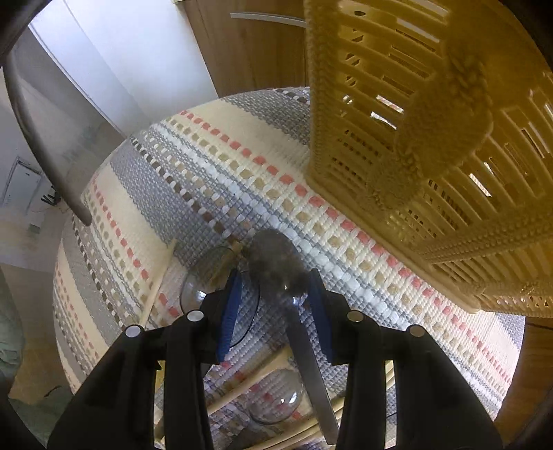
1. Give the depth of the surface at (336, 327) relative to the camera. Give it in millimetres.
72 mm from the camera.
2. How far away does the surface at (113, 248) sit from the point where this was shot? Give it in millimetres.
Maybe 149 mm.
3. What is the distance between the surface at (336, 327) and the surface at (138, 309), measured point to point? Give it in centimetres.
They're about 14.9 cm apart.
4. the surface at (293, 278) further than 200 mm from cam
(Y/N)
N
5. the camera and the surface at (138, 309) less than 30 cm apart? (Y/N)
Y
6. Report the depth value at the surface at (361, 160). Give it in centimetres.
The surface at (361, 160) sits about 8.2 cm away.
